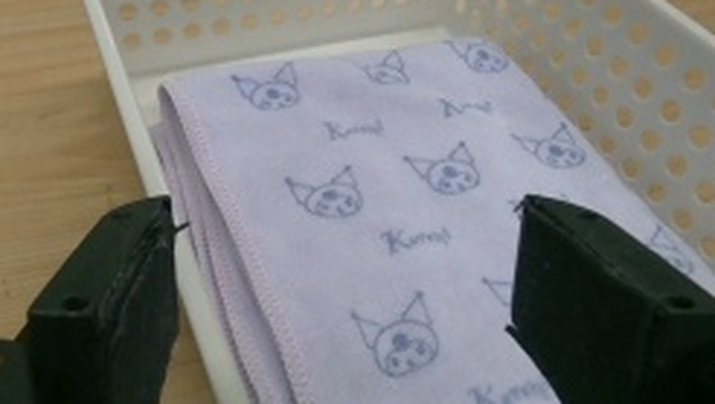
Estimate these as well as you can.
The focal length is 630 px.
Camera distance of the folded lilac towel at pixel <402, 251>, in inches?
8.8 in
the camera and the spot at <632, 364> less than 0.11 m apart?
yes
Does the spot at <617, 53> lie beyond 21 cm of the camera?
yes
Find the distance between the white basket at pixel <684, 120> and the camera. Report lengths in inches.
10.1 in
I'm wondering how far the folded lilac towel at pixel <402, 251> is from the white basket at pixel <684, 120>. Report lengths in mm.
124 mm
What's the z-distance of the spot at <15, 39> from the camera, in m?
0.319 m
